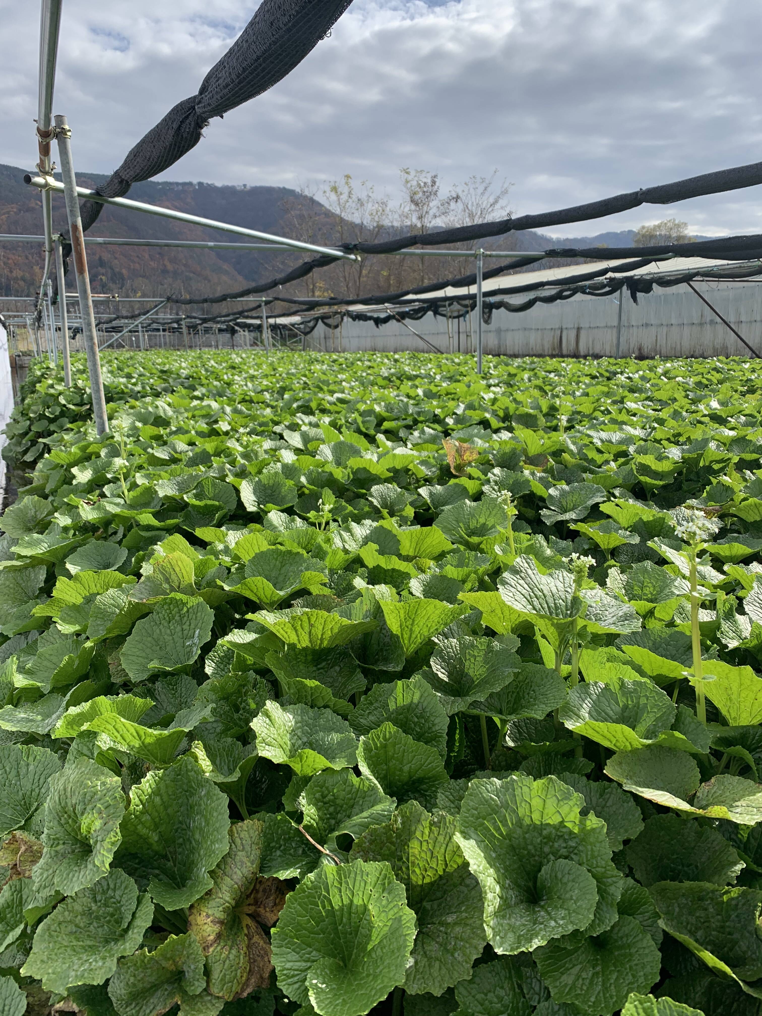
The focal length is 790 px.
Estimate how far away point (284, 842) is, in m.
1.258
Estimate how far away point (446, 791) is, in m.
1.271
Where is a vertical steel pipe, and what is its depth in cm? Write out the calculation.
Location: (80, 277)
Opposite edges: (59, 116), (102, 433)
Size in pixels = √((102 − 59)² + (433 − 116)²) = 320 px
True size ≈ 133.7 cm
Depth = focal length × true size / size in pixels = 790 × 133.7 / 320 = 330.1 cm
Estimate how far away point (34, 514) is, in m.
2.364
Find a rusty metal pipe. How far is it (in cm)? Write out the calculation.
Location: (188, 218)
Opposite edges: (23, 179), (359, 258)
Size in pixels = √((359 − 23)² + (258 − 179)²) = 345 px
True size ≈ 177.9 cm
Depth = focal length × true size / size in pixels = 790 × 177.9 / 345 = 407.4 cm
